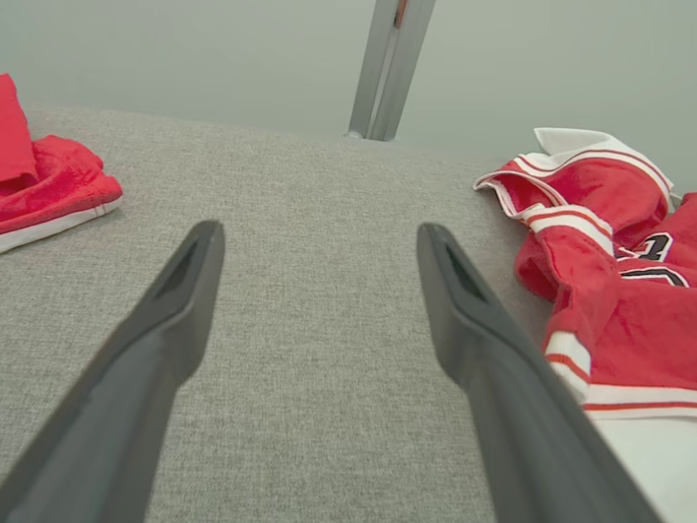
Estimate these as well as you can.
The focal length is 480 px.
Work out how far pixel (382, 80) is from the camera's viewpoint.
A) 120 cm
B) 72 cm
B
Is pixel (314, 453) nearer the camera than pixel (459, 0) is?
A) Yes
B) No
A
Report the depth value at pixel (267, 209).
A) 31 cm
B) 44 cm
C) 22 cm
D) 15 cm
A
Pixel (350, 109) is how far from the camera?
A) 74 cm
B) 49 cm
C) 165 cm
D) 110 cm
A
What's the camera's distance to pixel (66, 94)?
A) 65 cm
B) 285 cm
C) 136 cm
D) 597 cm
A
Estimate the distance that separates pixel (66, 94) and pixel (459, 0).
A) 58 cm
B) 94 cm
A
